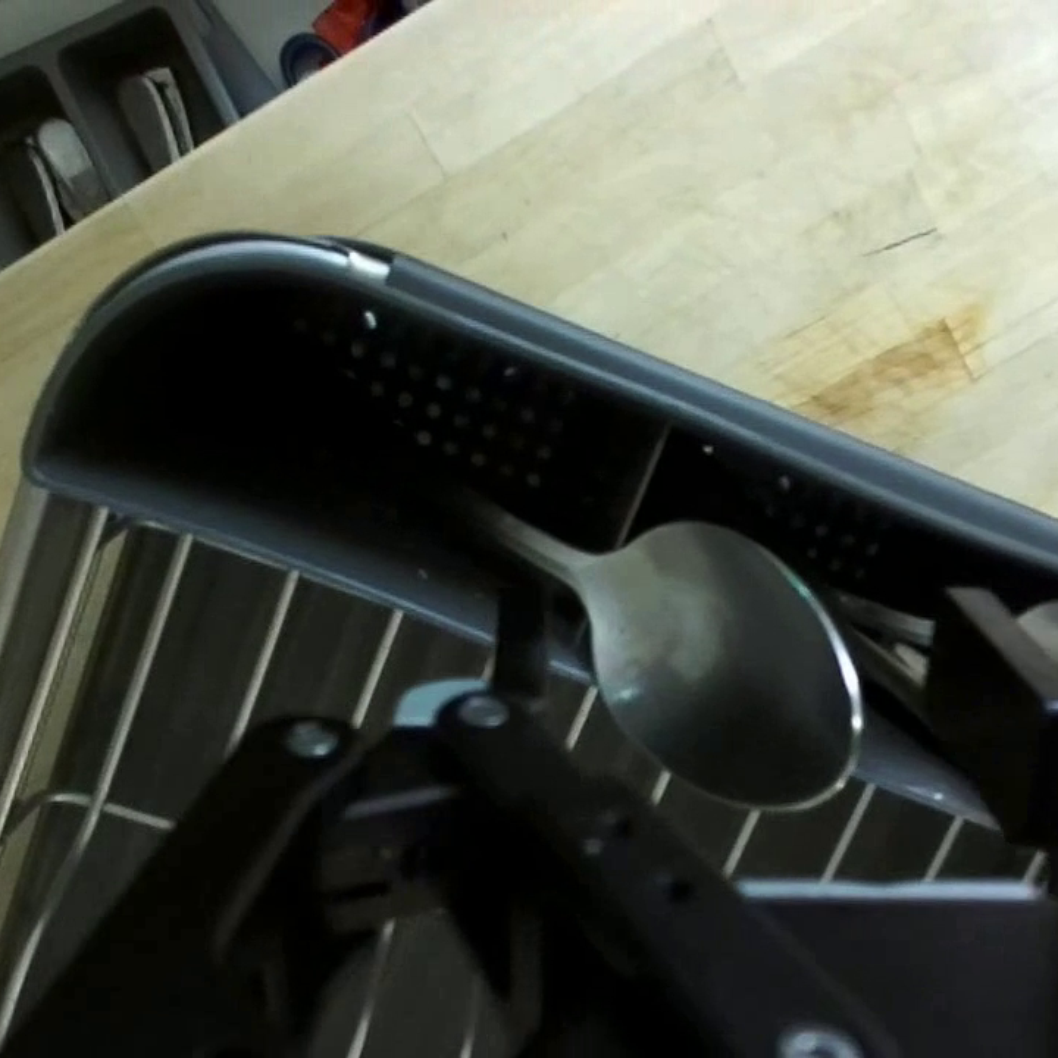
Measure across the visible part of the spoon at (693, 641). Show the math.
Physical size ≈ 4.0 cm
Opposite edges: (601, 698), (798, 578)
Size in pixels = √((798 − 601)² + (698 − 578)²) = 231 px
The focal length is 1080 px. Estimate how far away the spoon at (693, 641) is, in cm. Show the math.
Distance from the camera = focal length × physical size ÷ size in pixels = 1080 × 4.0 ÷ 231 = 18.7 cm
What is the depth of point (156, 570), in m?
0.30
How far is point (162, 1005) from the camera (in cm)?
8.0
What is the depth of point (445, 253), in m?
0.33
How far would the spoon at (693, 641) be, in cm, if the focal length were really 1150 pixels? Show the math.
Distance from the camera = focal length × physical size ÷ size in pixels = 1150 × 4.0 ÷ 231 = 19.9 cm
